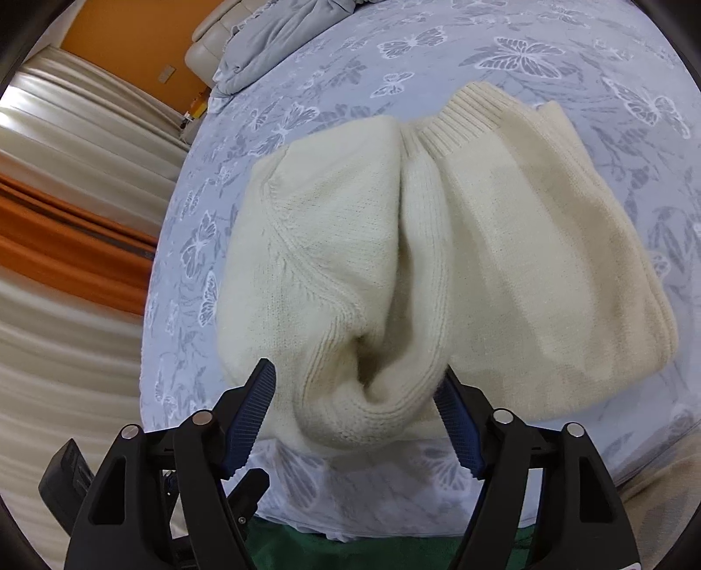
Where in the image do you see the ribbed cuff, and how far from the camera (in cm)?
[464, 118], 17.5 cm

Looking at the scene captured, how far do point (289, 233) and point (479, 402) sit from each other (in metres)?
0.14

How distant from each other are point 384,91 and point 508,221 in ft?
0.91

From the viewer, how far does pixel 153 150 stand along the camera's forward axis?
4.172ft

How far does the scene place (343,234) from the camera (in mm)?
149

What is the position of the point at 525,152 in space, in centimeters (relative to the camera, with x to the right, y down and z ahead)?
(12.0, -9.8, 14.0)

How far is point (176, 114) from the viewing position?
59.84 inches

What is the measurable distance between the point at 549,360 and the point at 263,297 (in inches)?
6.75

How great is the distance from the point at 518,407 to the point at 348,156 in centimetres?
19.2

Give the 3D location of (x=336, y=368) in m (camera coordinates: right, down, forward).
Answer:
(-0.006, 0.033, 0.122)

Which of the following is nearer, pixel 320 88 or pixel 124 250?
pixel 320 88

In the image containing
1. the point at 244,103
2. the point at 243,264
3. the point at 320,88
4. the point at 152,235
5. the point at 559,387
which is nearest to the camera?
the point at 559,387

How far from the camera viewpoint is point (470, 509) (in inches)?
5.10

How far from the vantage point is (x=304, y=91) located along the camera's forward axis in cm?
42.9

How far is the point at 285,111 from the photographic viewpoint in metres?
0.43

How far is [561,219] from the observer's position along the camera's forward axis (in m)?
0.13

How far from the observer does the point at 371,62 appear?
339 millimetres

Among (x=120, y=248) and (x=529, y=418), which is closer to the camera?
(x=529, y=418)
